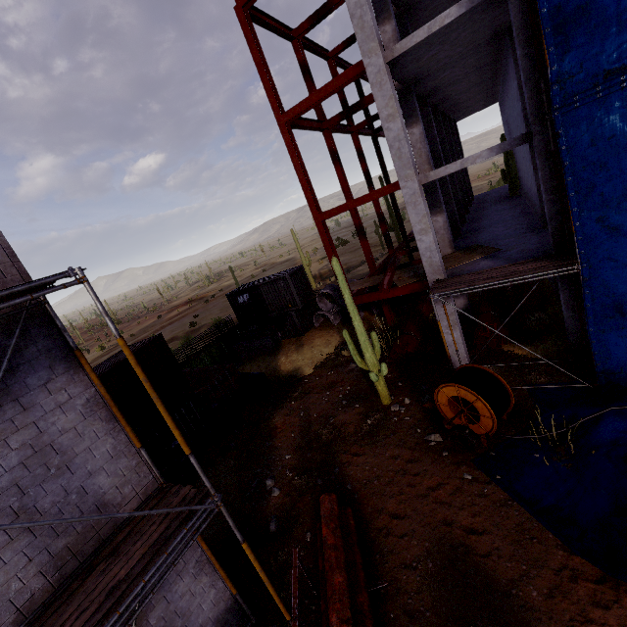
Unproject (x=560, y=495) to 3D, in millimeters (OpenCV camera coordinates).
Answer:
(5708, 4194, 7234)

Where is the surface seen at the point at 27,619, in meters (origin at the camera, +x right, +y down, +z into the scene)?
(-3.81, 4.08, 4.18)

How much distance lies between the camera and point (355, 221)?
1688 cm

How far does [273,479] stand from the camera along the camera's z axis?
11180mm

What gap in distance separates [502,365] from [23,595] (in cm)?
1396

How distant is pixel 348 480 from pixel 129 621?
276 inches

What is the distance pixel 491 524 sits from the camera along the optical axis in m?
7.25

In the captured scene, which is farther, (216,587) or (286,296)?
(286,296)

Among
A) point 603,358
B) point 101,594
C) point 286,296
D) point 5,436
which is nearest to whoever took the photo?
point 101,594

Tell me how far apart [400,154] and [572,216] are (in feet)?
18.1

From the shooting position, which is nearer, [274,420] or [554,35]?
[554,35]

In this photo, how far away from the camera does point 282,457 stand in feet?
40.1

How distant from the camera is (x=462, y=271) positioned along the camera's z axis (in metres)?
12.4

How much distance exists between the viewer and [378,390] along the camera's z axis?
12.6m

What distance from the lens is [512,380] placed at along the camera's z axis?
11.2 meters

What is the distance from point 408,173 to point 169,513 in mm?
11600

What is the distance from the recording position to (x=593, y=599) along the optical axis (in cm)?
554

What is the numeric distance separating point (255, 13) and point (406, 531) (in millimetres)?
18354

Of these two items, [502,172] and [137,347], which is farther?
[502,172]

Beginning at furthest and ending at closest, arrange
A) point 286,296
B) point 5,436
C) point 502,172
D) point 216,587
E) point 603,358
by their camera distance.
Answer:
point 502,172, point 286,296, point 603,358, point 216,587, point 5,436

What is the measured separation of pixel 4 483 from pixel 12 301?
2.86m

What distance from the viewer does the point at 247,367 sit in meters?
22.1

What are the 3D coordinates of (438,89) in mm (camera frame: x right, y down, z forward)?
(6518, -11682, 16359)
